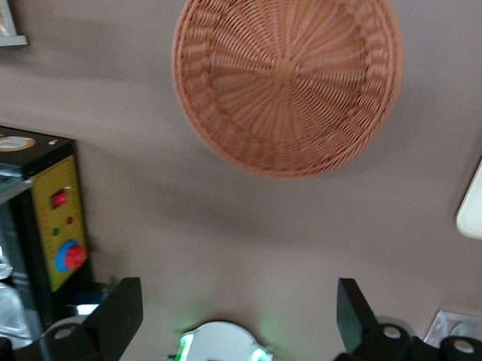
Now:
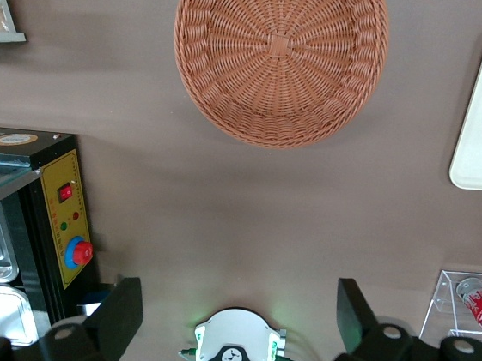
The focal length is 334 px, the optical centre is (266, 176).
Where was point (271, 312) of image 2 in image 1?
[260, 328]
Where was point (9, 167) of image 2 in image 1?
[1, 176]
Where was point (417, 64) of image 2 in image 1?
[434, 102]
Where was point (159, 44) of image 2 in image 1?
[160, 57]
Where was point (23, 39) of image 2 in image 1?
[24, 42]
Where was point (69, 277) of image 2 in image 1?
[59, 280]
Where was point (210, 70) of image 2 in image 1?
[210, 90]
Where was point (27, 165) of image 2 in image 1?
[19, 175]
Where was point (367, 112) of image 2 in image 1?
[373, 146]
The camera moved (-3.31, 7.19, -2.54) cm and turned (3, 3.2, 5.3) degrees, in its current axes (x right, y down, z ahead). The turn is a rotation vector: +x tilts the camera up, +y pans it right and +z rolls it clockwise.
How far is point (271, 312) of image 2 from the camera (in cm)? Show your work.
Match in image 1: (260, 328)
Lens distortion: small
With the camera's turn undone = (260, 328) rotated by (-3, -3.2, -5.3) degrees = (256, 351)
Shift in y = 351 − 312 = 39 px
Pixels from centre = 351 − 176 = 175 px
Depth = (focal length × move down − pixels from centre × move ahead) ÷ shift = (334 × 7.19 − 175 × (-2.54)) ÷ 39 = (2401.46 − (-444.5)) ÷ 39 = 2845.96 ÷ 39 = 73.0 cm
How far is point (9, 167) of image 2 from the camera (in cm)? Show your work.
Match in image 1: (1, 176)
Lens distortion: small
With the camera's turn undone = (1, 176) rotated by (-3, -3.2, -5.3) degrees = (-30, 221)
Shift in y = 221 − 167 = 54 px
Pixels from centre = 221 − 176 = 45 px
Depth = (focal length × move down − pixels from centre × move ahead) ÷ shift = (334 × 7.19 − 45 × (-2.54)) ÷ 54 = (2401.46 − (-114.3)) ÷ 54 = 2515.76 ÷ 54 = 46.6 cm
